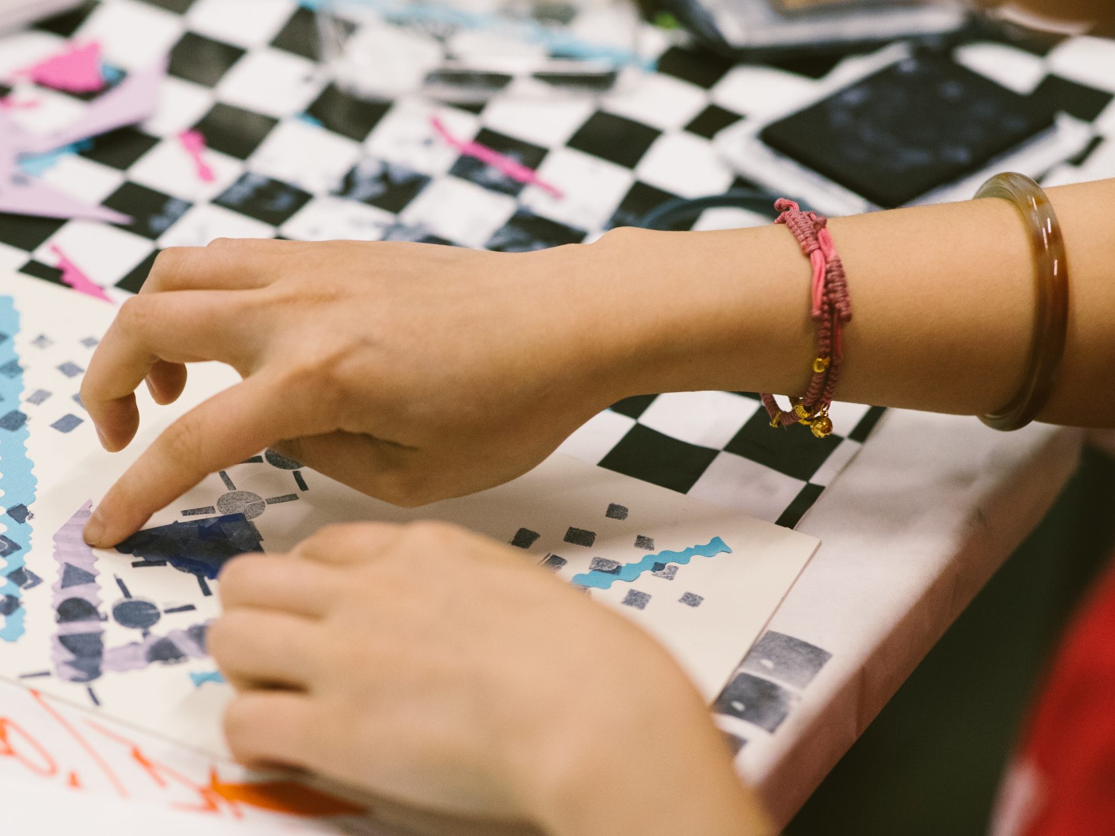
Query: Work out how far the pink braided bracelet near 823,317 is from the camera's viewpoint. Use a full sentence.
Result: The pink braided bracelet near 823,317 appears at a camera distance of 46.7cm.
Query: Tell me which of point 404,177 and point 707,813 is more distant from the lens. Use a full sentence.
Result: Measured from the camera, the farther of point 404,177 and point 707,813 is point 404,177.
Query: Of the two, point 497,169 and point 753,477, which one is farther back? Use a full sentence.
Result: Of the pair point 497,169 and point 753,477, the one farther out is point 497,169.
Query: Estimate the distance that separates point 707,813 and the pink braided bracelet near 823,317. Use a full sentence.
Result: The 3D distance between point 707,813 and the pink braided bracelet near 823,317 comes to 16.1cm.
Query: Please give distance of point 753,477 from point 404,177. Use a full sentence.
Result: A straight line from point 753,477 to point 404,177 would be 17.2cm long.
